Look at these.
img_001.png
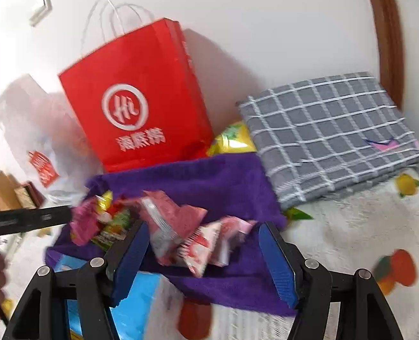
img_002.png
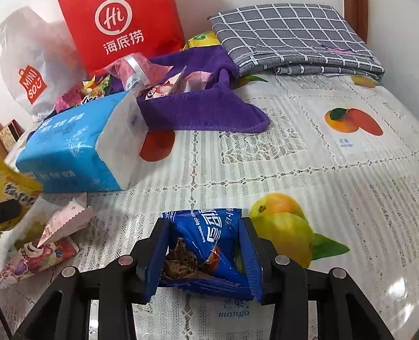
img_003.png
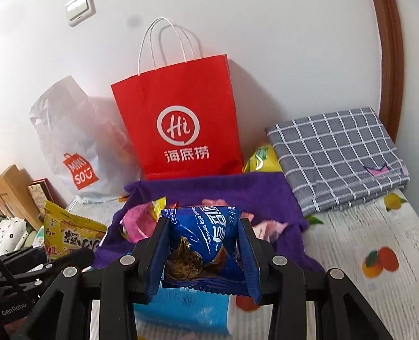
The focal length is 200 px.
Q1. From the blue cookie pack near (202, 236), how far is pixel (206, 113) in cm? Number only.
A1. 28.2

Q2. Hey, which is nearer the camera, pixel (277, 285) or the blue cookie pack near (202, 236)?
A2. pixel (277, 285)

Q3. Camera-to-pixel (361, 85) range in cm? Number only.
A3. 37.6

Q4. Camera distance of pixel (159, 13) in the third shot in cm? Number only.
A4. 32.5

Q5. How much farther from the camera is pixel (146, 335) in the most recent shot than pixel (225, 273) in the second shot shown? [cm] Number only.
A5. 8.8

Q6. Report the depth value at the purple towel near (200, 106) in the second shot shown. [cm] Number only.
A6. 18.8

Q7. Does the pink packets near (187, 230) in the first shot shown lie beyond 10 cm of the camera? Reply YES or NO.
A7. YES

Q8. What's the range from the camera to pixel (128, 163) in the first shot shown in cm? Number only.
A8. 36.4

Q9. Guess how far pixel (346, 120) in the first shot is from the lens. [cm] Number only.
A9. 28.5

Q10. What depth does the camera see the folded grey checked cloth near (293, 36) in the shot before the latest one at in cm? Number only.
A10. 29.5

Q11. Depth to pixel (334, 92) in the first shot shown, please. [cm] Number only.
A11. 30.6

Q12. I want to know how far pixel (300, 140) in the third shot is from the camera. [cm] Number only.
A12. 40.3

